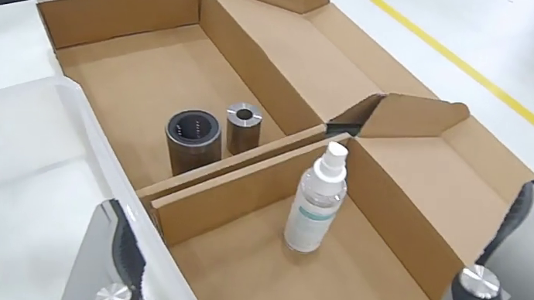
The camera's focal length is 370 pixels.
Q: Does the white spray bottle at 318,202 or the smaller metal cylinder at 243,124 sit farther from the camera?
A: The smaller metal cylinder.
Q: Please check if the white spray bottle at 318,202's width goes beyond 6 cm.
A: No.
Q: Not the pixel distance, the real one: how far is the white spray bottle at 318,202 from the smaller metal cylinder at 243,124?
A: 14.3 cm.
